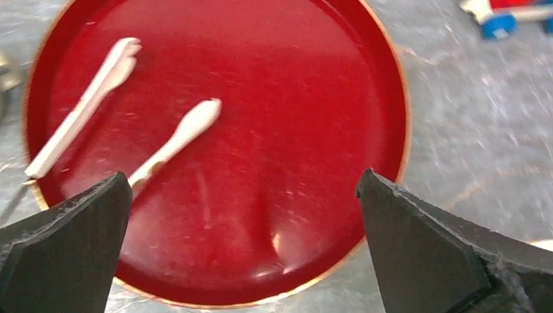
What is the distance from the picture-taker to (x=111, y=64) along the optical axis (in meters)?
0.290

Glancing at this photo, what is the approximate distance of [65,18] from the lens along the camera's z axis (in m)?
0.312

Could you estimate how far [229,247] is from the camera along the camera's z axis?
315 mm

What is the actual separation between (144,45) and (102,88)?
0.061 m

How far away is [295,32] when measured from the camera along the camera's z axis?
14.02 inches

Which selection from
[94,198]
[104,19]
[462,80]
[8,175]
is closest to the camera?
[94,198]

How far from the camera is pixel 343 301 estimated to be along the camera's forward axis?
323 millimetres

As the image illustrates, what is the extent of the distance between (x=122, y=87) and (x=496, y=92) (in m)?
0.327

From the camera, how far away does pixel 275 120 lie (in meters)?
0.338

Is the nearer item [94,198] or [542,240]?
[94,198]

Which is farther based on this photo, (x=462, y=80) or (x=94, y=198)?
(x=462, y=80)

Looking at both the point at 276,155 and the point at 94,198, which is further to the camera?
the point at 276,155

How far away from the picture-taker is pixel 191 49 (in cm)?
34.2

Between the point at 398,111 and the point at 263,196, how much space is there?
0.130m

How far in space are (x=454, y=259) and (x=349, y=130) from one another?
26.3 cm

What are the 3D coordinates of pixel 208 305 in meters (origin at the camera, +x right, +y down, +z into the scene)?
(-0.048, 0.104, 0.286)

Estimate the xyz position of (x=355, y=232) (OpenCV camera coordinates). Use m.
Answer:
(0.060, 0.058, 0.322)

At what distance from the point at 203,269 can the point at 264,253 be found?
1.89 inches

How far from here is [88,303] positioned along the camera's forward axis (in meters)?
0.109

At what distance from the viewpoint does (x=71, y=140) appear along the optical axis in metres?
0.297

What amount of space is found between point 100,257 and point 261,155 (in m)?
0.221

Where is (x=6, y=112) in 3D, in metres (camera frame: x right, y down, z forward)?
(-0.222, -0.036, 0.316)

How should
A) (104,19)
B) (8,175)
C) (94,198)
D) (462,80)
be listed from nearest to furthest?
(94,198)
(8,175)
(104,19)
(462,80)
